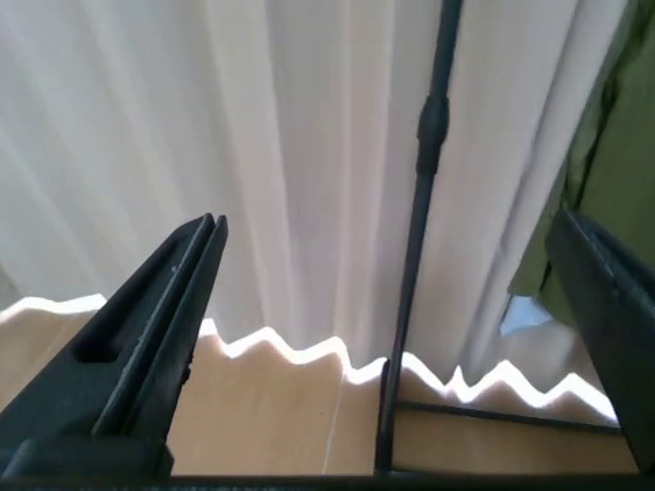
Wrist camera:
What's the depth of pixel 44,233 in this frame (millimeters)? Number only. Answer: 1147
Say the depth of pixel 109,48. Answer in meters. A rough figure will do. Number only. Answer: 0.71
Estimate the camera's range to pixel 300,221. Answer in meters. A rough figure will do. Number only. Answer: 0.90
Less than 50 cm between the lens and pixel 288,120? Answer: no
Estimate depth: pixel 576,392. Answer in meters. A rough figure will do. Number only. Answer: 1.12
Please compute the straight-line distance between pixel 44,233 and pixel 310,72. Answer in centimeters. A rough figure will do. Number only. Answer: 85
